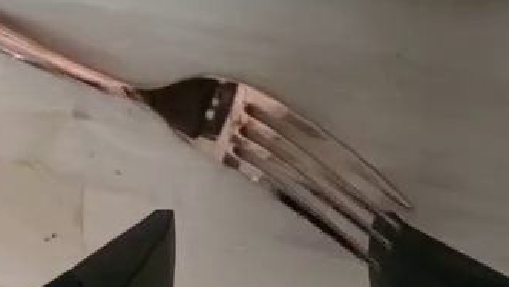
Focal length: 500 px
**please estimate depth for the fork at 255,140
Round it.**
5 inches

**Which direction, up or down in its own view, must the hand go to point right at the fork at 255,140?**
Up

